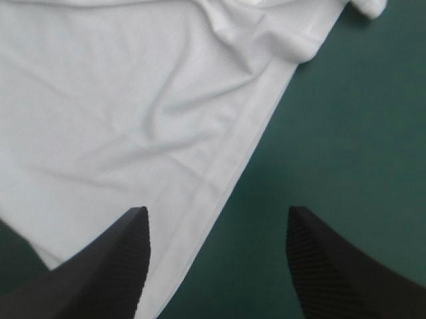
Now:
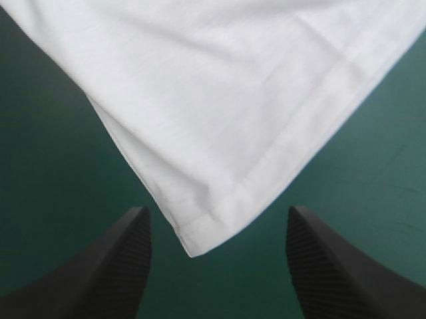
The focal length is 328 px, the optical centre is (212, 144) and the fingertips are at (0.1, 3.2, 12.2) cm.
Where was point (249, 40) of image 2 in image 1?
[139, 175]
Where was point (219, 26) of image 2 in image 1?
[115, 170]
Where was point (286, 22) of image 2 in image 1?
[162, 161]
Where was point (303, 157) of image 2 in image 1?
[191, 255]
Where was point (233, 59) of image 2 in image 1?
[129, 190]
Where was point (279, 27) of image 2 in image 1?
[158, 164]
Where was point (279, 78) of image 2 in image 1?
[164, 199]
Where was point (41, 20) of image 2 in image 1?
out of view
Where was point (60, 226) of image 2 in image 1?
out of view
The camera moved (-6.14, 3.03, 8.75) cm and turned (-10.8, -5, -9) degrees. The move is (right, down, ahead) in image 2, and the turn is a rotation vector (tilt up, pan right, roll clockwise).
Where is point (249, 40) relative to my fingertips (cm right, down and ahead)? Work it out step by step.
Same point in image 1: (139, 175)
Lens distortion: small
Corrected for the turn = (139, 175) rotated by (10.8, 5, 9) degrees = (169, 104)
Shift in x = 169 - 249 = -80 px
Pixels from centre = 169 - 212 = -43 px
Depth = (focal length * move right - pixels from centre * move ahead) / shift = (328 * (-6.14) - (-43) * 8.75) / (-80) = (-2013.92 - (-376.25)) / (-80) = -1637.67 / (-80) = 20.5 cm
Right of the camera = (x - centre x) * depth / focal length = (249 - 212) * 20.5 / 328 = 2.3 cm
Down from the camera = (y - centre y) * depth / focal length = (40 - 144) * 20.5 / 328 = -6.5 cm
Offset = (right, down, depth) - fingertips = (2.3, -6.5, 20.5) - (0.1, 3.2, 12.2) = (2.2, -9.7, 8.3) cm
Between the fingers? no
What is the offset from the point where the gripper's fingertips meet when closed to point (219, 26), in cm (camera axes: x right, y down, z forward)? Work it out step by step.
Same point in image 1: (115, 170)
Lens distortion: small
Corrected for the turn = (115, 170) rotated by (10.8, 5, 9) degrees = (147, 95)
Shift in x = 147 - 219 = -72 px
Pixels from centre = 147 - 212 = -65 px
Depth = (focal length * move right - pixels from centre * move ahead) / shift = (328 * (-6.14) - (-65) * 8.75) / (-72) = (-2013.92 - (-568.75)) / (-72) = -1445.17 / (-72) = 20.1 cm
Right of the camera = (x - centre x) * depth / focal length = (219 - 212) * 20.1 / 328 = 0.4 cm
Down from the camera = (y - centre y) * depth / focal length = (26 - 144) * 20.1 / 328 = -7.2 cm
Offset = (right, down, depth) - fingertips = (0.4, -7.2, 20.1) - (0.1, 3.2, 12.2) = (0.3, -10.4, 7.9) cm
Between the fingers? no
